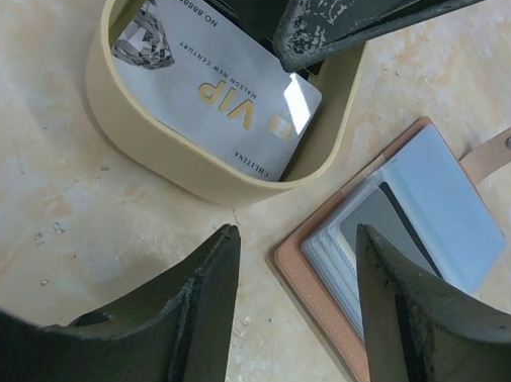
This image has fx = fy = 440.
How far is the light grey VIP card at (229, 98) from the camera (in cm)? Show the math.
Real size ≈ 8.7 cm
Endpoints: (132, 21), (294, 149)
Size in the image = √((294 - 132)² + (149 - 21)²) = 206 px
Distance = focal length · real size / size in the image = 440 · 8.7 / 206 = 18.6 cm
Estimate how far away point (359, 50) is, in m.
0.216
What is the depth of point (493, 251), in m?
0.279
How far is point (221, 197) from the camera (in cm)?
18.0
